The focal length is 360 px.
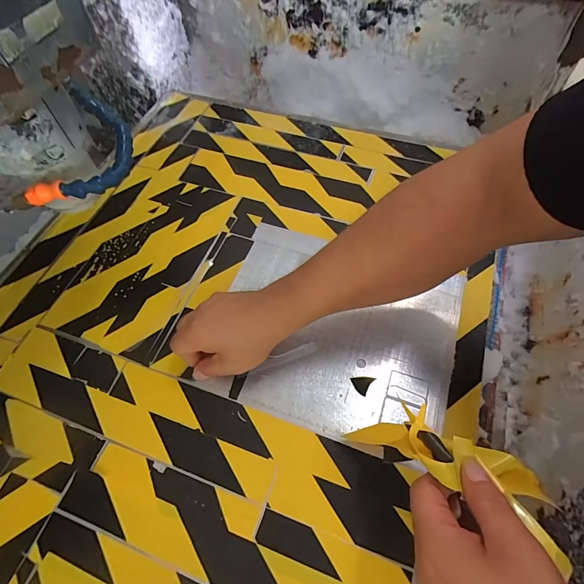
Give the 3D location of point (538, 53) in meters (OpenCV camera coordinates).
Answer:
(0.412, -0.399, 0.593)

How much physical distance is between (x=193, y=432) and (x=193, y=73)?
0.767 meters

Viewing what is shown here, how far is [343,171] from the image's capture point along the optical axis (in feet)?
1.786

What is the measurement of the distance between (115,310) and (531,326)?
0.652m

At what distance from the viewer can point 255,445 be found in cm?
35.5

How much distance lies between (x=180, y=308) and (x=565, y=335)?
0.547 metres

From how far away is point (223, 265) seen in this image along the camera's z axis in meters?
0.463

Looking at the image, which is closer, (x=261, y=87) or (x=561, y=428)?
(x=561, y=428)

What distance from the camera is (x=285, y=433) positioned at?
0.358m

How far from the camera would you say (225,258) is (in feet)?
1.538

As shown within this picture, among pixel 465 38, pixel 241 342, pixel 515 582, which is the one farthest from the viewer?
pixel 465 38

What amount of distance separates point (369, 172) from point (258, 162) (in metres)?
0.176

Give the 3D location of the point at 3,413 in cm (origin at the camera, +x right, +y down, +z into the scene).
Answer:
(-30.8, 13.0, 37.9)

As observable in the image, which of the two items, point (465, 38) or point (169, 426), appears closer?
point (169, 426)

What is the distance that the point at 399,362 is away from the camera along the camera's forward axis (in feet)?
1.292

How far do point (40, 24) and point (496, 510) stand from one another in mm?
410

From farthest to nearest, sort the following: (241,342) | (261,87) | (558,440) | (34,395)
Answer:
1. (261,87)
2. (558,440)
3. (34,395)
4. (241,342)

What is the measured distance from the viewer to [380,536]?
0.313m

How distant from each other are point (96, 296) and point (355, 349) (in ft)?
1.072

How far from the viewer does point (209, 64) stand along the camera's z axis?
2.689 ft

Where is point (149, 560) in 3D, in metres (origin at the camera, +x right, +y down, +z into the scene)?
(-0.124, 0.234, 0.309)

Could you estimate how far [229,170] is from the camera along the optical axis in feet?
1.811
